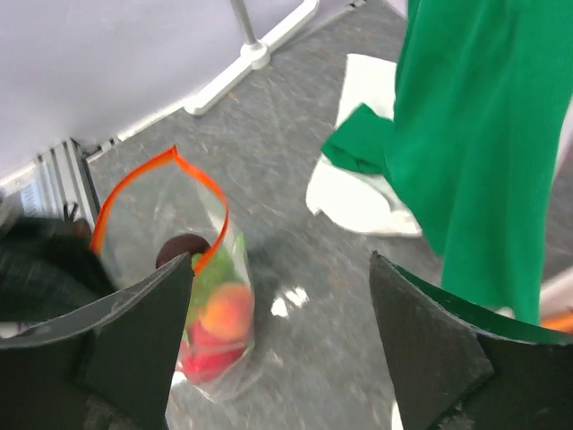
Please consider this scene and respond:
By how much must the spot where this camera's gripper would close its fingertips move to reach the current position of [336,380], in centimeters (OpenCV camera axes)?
(6.9, 19.4, 30.7)

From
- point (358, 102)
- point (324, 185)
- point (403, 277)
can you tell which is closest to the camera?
point (403, 277)

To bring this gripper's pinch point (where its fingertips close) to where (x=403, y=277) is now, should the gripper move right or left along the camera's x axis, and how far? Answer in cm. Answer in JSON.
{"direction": "right", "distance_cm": 4.1}

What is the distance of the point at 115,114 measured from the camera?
75.8 cm

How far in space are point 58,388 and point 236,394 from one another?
0.46m

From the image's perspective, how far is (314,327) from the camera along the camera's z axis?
488 mm

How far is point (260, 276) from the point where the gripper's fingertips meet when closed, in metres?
0.39

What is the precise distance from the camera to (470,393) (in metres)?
0.07

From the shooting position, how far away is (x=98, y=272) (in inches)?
10.57

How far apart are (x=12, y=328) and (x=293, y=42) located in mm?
704

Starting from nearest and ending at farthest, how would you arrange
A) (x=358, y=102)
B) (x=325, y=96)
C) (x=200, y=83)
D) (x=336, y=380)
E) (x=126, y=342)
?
(x=126, y=342), (x=336, y=380), (x=358, y=102), (x=325, y=96), (x=200, y=83)

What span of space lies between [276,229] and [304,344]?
0.18 metres

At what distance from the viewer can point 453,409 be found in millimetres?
76

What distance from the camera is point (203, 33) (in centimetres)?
71.2

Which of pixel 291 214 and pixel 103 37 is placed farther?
pixel 103 37

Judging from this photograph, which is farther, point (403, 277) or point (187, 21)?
point (187, 21)

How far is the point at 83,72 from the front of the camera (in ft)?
2.16

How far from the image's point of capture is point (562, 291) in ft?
1.28

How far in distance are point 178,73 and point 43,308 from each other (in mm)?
655

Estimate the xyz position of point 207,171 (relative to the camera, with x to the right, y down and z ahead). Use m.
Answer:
(-0.141, -0.081, 0.638)

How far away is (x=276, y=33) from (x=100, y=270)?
24.84 inches

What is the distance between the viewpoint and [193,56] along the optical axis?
2.433ft

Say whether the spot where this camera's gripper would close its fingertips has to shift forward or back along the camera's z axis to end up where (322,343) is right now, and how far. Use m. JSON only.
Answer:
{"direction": "forward", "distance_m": 0.328}

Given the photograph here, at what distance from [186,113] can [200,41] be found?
0.16m

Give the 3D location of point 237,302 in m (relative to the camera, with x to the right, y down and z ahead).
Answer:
(-0.051, 0.093, 0.375)

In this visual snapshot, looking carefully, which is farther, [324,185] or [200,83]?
[200,83]

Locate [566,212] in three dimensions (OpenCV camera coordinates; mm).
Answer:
(395, -4, 485)
